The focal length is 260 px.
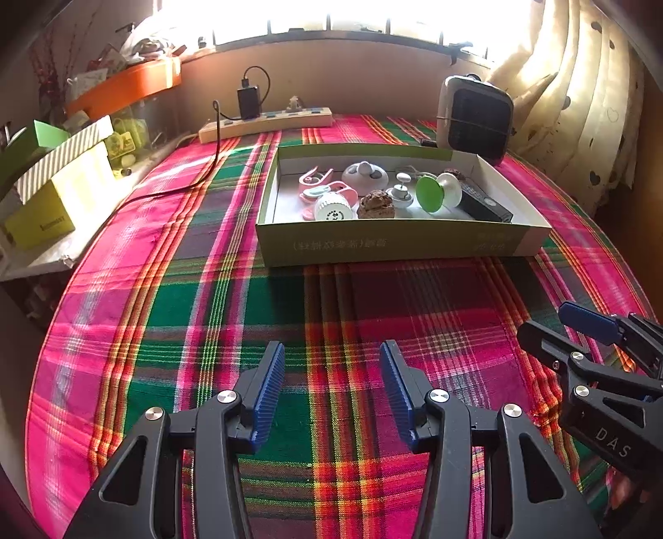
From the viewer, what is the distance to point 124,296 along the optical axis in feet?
0.506

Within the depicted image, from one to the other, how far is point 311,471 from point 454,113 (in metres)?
0.406

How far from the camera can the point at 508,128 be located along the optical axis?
0.255 meters

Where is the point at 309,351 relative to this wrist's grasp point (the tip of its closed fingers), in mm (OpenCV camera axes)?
(-11, 2, 2)

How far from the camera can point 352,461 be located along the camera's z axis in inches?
3.75

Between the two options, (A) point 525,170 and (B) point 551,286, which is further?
(A) point 525,170

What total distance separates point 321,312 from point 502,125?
0.366 meters

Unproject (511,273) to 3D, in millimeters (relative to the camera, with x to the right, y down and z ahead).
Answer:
(146, -7, 170)

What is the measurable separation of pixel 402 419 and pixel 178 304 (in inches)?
6.02

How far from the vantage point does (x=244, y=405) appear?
0.071 metres

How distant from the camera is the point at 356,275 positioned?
0.168 metres

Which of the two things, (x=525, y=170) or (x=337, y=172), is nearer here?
(x=337, y=172)

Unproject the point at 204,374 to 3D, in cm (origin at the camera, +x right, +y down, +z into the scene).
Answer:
(-7.0, 5.1, 12.1)

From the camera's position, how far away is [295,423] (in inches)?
4.23

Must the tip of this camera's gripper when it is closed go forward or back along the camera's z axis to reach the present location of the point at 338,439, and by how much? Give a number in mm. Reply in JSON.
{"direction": "back", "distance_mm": 28}

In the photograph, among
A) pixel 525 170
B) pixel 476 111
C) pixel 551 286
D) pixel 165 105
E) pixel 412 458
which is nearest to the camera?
pixel 412 458

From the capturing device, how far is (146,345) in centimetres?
13.0

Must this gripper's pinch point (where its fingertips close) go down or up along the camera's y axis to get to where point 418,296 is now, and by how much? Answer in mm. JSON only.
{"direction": "up", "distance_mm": 25}

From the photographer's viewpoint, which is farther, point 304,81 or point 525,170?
point 304,81

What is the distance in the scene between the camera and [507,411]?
0.061 m

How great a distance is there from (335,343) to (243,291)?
0.069 m

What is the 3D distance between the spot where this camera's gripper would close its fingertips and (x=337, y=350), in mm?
5

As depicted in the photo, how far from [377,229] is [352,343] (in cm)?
6.9

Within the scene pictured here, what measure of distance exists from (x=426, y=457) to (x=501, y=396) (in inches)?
2.22

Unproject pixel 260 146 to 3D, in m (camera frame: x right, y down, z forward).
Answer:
(-0.108, -0.206, 0.340)

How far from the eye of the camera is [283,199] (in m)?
0.224

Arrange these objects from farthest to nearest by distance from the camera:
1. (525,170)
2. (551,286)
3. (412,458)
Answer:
(525,170) → (551,286) → (412,458)
